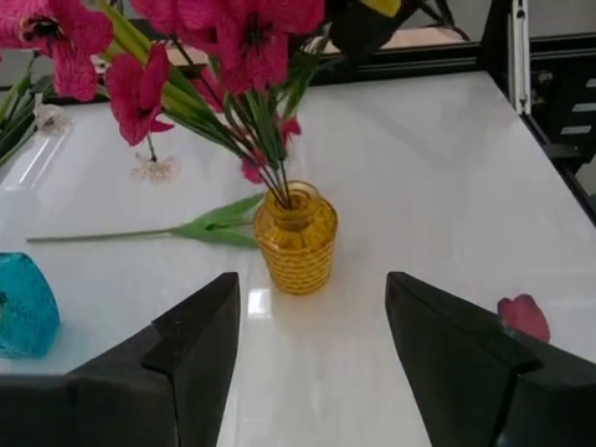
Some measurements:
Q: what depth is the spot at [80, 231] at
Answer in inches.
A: roughly 17.9 in
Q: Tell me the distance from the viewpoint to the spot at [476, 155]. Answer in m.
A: roughly 0.502 m
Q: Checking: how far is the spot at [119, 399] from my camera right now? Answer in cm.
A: roughly 4.2 cm
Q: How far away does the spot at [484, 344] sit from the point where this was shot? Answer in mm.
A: roughly 68 mm
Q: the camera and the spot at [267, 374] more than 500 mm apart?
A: no
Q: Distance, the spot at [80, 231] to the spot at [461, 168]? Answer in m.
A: roughly 0.456 m
